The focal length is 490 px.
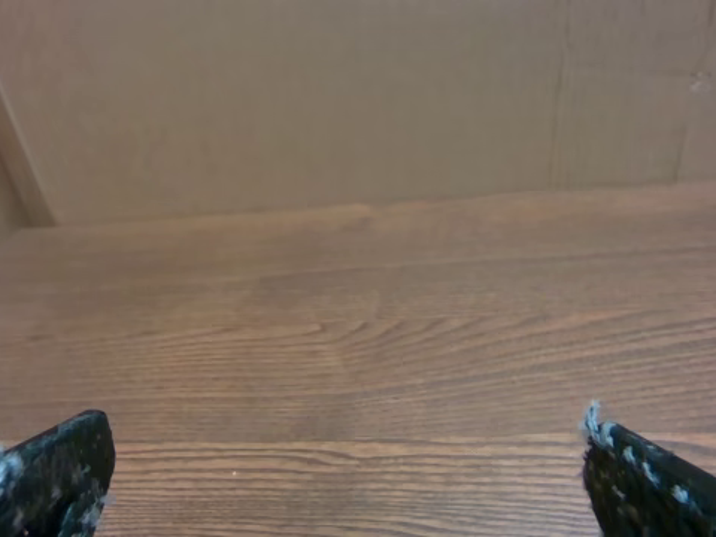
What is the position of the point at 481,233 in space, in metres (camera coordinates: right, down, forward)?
(0.131, -0.037, 0.518)

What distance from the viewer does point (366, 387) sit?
34.2 centimetres

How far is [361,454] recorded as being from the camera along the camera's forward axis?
0.962 ft

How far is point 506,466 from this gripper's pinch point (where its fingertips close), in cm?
21.3

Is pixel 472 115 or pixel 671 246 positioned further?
pixel 472 115

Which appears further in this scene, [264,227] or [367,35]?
[264,227]

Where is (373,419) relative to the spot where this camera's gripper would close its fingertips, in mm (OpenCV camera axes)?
(11, 65, 220)

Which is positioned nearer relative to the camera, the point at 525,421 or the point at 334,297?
the point at 525,421

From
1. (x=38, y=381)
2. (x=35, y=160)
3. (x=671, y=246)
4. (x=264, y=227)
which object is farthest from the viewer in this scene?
(x=35, y=160)

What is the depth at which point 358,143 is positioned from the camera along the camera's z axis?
0.592 metres

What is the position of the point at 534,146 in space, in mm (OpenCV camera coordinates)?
(210, -145, 577)

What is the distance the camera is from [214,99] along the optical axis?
58.0 centimetres

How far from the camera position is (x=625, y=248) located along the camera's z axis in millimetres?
461

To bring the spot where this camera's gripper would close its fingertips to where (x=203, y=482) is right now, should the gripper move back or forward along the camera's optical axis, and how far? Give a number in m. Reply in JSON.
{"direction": "forward", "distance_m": 0.193}

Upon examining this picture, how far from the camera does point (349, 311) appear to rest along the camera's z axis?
0.424 m

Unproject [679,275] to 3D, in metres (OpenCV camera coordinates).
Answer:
(0.275, 0.006, 0.413)

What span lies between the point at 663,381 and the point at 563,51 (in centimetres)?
37.6

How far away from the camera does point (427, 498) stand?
0.262 m

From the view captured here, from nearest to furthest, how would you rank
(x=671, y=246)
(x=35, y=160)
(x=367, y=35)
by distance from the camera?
(x=671, y=246) < (x=367, y=35) < (x=35, y=160)

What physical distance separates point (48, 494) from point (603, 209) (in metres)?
0.568

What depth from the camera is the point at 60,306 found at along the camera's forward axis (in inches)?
19.15

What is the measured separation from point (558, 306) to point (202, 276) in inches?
13.59

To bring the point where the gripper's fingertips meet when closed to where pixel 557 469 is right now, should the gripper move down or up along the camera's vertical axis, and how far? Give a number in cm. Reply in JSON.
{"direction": "down", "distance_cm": 7.8}

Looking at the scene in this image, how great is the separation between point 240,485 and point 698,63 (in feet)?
1.995

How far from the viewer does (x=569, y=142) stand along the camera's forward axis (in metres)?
0.572

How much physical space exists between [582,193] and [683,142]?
12.6 cm

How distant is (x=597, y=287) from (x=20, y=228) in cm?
74.6
